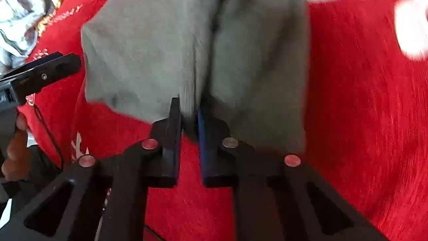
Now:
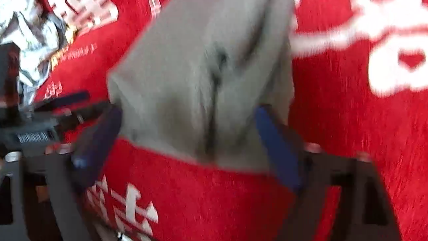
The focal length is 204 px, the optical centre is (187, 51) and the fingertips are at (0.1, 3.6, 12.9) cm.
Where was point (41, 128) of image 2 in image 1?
out of view
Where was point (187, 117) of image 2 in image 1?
[175, 74]
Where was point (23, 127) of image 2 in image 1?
out of view
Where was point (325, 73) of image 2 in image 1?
[345, 21]
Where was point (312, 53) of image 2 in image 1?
out of view
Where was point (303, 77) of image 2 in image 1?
[318, 25]
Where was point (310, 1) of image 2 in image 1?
out of view
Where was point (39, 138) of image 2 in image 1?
out of view
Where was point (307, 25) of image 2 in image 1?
out of view
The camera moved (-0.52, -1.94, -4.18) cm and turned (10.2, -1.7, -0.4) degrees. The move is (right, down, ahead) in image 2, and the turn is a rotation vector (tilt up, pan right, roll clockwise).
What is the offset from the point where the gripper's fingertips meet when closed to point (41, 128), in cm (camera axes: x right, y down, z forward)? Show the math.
Match in image 1: out of view, so can't triangulate
Estimated depth ≈ 14.5 cm
Right of the camera ≈ -13.7 cm
Down from the camera ≈ 7.2 cm
From the fingertips = (right, down, depth) − fingertips = (-13.7, 7.2, 14.5) − (0.1, 3.6, 12.9) = (-13.8, 3.6, 1.6) cm
Would closing now pinch that exact spot? no
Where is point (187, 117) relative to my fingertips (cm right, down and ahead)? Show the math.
Match in image 1: (175, 74)
Lens distortion: small
With the camera's turn undone = (175, 74) rotated by (-10.2, 1.7, 0.4) degrees = (180, 112)
Shift in x = 180 − 187 = -7 px, too small to triangulate
Estimated depth ≈ 19.0 cm
Right of the camera ≈ 0.0 cm
Down from the camera ≈ 6.4 cm
From the fingertips = (right, down, depth) − fingertips = (0.0, 6.4, 19.0) − (0.1, 3.6, 12.9) = (-0.1, 2.8, 6.1) cm
Would closing now pinch that exact spot? no
